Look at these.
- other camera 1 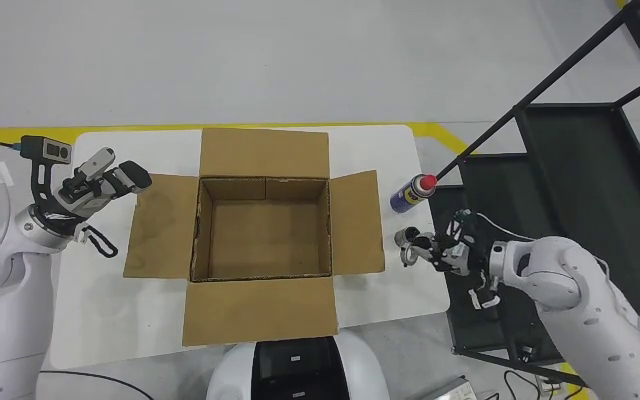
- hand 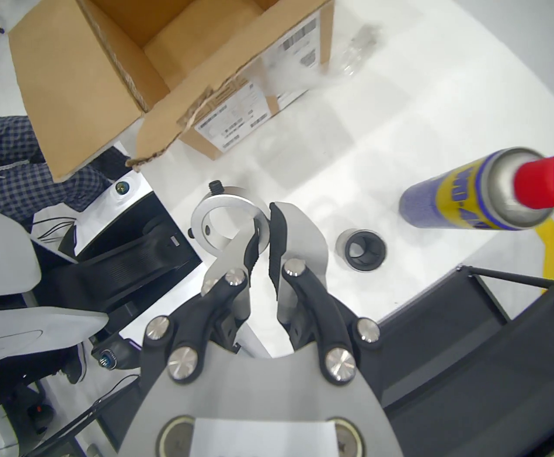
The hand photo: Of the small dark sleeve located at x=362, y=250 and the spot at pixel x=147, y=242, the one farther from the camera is the spot at pixel x=147, y=242.
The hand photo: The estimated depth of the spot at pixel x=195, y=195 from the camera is 36.2 cm.
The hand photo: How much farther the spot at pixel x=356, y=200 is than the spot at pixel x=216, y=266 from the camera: 22.3 cm.
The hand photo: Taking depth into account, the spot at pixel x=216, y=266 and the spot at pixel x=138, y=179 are 71.9 cm apart.
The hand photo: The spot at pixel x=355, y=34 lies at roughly 31.1 cm from the camera.
